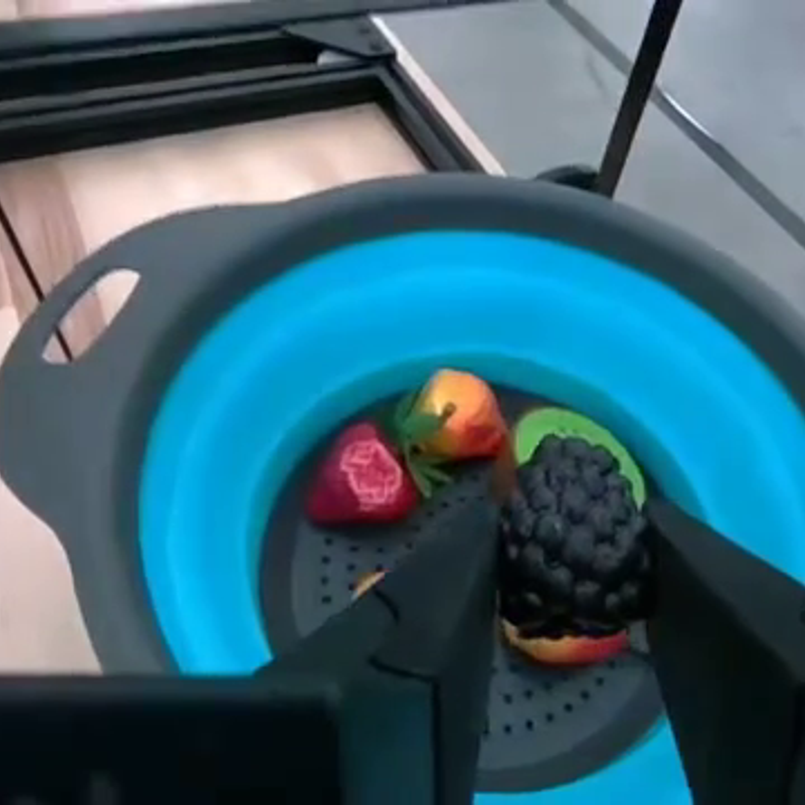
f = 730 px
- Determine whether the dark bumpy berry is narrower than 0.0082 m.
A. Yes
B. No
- B
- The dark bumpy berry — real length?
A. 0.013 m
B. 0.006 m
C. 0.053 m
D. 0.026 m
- D
